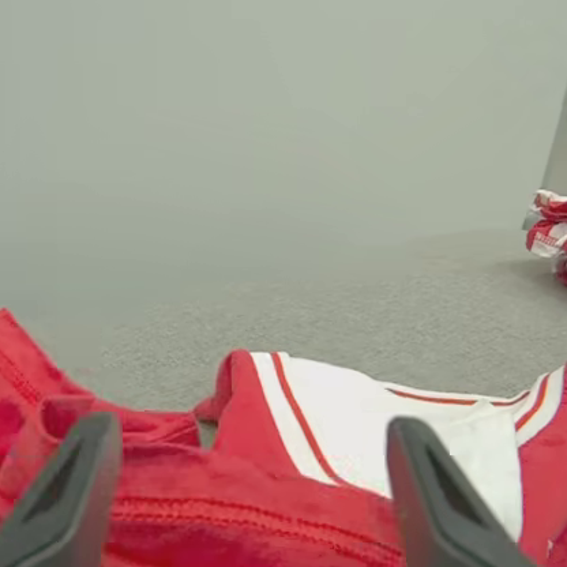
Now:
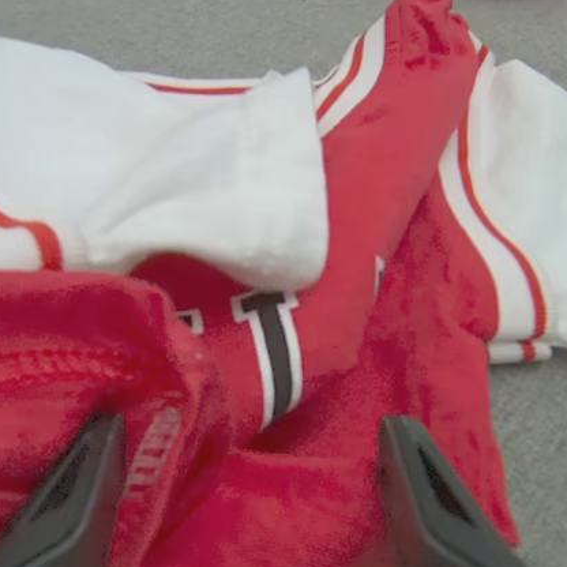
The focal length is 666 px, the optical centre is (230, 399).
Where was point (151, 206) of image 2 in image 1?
hidden
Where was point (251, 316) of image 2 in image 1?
hidden
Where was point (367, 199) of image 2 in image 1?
[538, 501]
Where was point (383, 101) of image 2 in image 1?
[559, 432]
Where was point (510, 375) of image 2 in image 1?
out of view
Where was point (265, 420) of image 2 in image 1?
out of view
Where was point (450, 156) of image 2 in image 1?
out of view
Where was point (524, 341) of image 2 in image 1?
out of view
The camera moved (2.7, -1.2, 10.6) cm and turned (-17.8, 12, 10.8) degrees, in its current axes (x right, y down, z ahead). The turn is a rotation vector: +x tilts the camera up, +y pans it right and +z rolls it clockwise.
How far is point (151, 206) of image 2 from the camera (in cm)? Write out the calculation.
Same point in image 1: hidden, so can't triangulate
Depth by eye ≈ 12.7 cm
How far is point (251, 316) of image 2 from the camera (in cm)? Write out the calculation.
Same point in image 1: hidden, so can't triangulate
Depth by eye ≈ 12.8 cm
